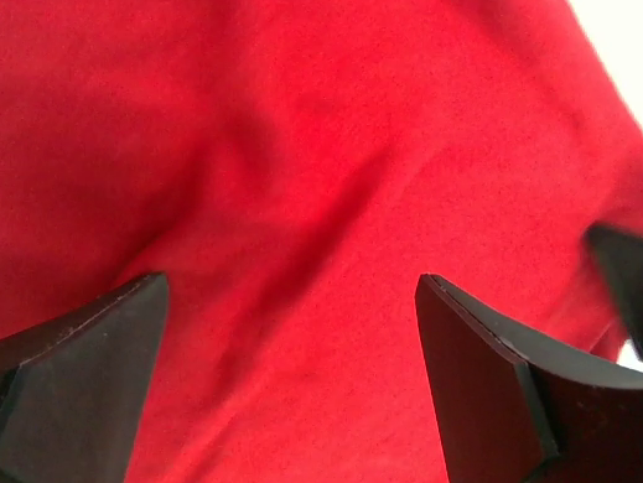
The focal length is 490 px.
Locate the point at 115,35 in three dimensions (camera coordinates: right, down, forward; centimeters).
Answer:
(-5.2, -5.2, 11.8)

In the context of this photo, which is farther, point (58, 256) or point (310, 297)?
point (310, 297)

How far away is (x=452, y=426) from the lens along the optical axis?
11.4cm

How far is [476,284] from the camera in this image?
0.234 meters

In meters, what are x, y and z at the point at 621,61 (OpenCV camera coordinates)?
(0.159, -0.095, 0.256)

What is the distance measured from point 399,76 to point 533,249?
127 millimetres

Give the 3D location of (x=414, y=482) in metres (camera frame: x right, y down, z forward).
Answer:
(0.048, 0.125, 0.254)

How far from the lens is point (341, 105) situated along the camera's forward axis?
6.42 inches

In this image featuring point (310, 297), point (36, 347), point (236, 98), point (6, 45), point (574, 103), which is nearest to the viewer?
point (36, 347)

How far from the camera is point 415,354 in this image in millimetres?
223

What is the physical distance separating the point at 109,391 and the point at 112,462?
17 millimetres

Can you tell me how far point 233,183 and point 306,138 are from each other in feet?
0.096

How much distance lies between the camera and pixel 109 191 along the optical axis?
128mm

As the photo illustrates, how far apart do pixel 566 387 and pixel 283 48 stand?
0.392ft

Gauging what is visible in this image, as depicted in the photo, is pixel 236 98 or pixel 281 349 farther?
pixel 281 349

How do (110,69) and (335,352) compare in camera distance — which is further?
(335,352)

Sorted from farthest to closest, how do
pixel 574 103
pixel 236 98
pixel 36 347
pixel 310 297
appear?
pixel 574 103
pixel 310 297
pixel 236 98
pixel 36 347

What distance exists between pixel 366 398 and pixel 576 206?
0.149 m

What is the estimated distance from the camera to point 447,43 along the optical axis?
0.180 m

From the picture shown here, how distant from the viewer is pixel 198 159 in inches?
5.49

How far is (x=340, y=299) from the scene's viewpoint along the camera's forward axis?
189 mm

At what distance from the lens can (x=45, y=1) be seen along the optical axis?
0.110m

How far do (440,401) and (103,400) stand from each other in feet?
0.262
